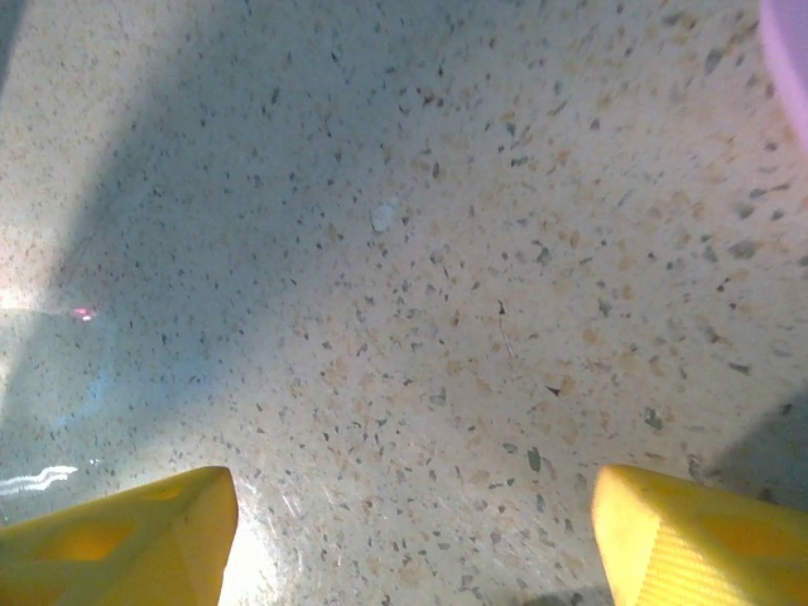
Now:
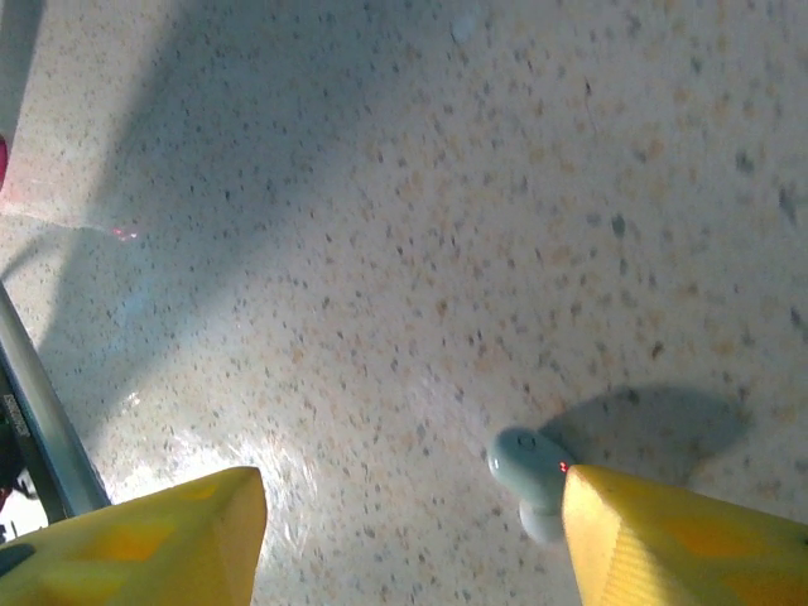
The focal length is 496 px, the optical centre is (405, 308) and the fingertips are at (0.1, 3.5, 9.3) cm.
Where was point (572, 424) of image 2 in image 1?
out of view
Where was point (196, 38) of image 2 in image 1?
[135, 172]
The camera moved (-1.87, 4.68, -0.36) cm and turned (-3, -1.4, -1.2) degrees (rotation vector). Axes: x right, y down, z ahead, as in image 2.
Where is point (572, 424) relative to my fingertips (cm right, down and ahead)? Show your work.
Match in image 1: out of view, so can't triangulate
Depth by eye ≈ 12.1 cm
Right of the camera = (x - centre x) × depth / focal length = (572 - 405) × 12.1 / 496 = 4.1 cm
Down from the camera = (y - centre y) × depth / focal length = (424 - 308) × 12.1 / 496 = 2.8 cm
Offset = (right, down, depth) - fingertips = (4.1, 2.8, 12.1) - (0.1, 3.5, 9.3) = (4.0, -0.7, 2.8) cm
Would closing now pinch that exact spot? no
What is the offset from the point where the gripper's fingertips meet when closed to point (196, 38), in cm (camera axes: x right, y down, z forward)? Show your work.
Match in image 1: (135, 172)
Lens distortion: small
With the camera's turn undone = (135, 172) rotated by (3, 1.4, 1.2) degrees = (149, 140)
Disparity in y = 140 - 38 = 102 px
Pixels from centre = 140 - 308 = -168 px
Depth = (focal length × move down - pixels from centre × move ahead) / disparity = (496 × 4.68 - (-168) × (-0.36)) / 102 = (2321.28 - 60.48) / 102 = 2260.8 / 102 = 22.2 cm
Right of the camera ≈ -9.5 cm
Down from the camera ≈ -12.2 cm
Offset = (right, down, depth) - fingertips = (-9.5, -12.2, 22.2) - (0.1, 3.5, 9.3) = (-9.6, -15.7, 12.9) cm
Would closing now pinch that exact spot? no
